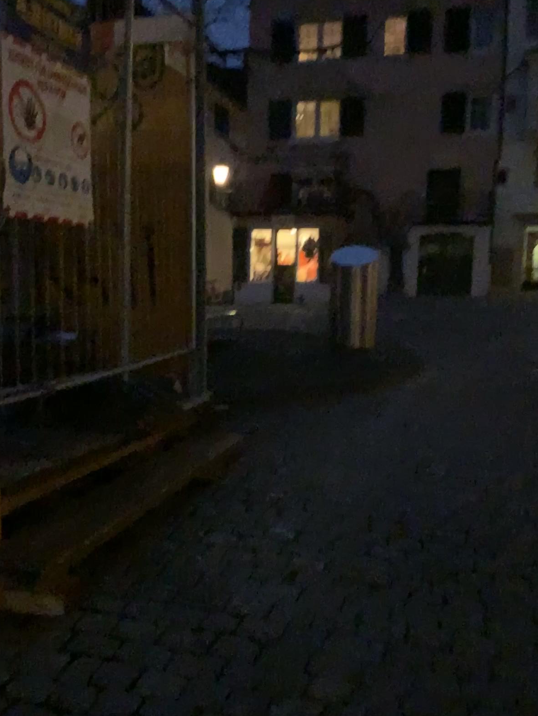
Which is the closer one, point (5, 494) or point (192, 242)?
point (5, 494)

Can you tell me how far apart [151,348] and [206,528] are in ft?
3.53

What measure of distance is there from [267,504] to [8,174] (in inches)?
75.2

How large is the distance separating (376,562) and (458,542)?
0.46 m

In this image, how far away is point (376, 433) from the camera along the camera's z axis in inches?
190

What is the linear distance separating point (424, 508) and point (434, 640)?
1226 millimetres

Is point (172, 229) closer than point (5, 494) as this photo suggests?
No

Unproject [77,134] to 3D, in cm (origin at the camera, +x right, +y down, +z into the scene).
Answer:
(-77, -90, 298)

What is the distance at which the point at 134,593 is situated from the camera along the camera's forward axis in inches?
104

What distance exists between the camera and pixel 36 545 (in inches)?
96.2

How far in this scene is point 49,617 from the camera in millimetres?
2448

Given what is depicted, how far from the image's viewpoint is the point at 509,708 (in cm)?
206

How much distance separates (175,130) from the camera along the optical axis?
161 inches

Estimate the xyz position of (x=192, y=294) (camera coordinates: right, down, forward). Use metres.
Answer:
(-0.47, -0.39, 4.51)

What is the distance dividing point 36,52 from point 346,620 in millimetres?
2332

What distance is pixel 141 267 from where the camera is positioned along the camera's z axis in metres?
3.69

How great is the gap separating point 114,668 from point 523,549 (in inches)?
73.3

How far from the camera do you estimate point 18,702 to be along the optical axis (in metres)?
2.02

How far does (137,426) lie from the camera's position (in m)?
3.44

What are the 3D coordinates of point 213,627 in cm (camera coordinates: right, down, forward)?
(-19, 91, 244)
